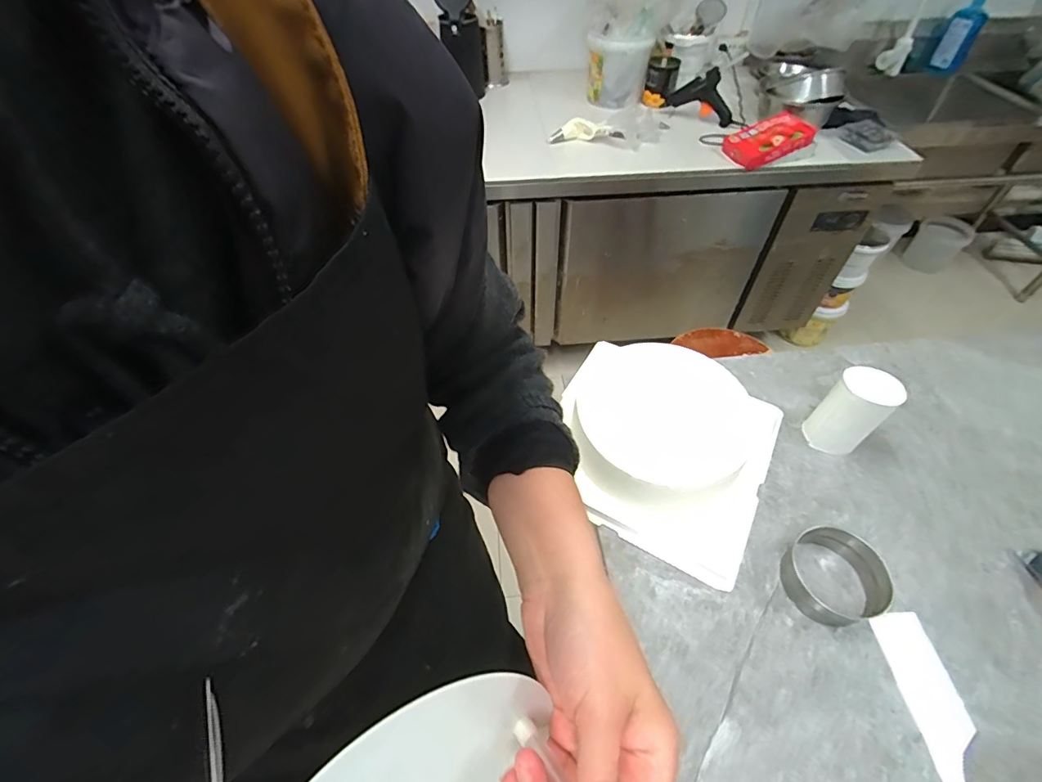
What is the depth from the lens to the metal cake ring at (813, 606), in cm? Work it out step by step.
Edges: (780, 576), (890, 576)
Physical size parallel to the image plane: about 13.6 cm
Size in the image = 890 - 780 = 110 px
Focal length: about 470 px
Distance = focal length * physical size / size in the image = 470 * 13.6 / 110 = 58.1 cm
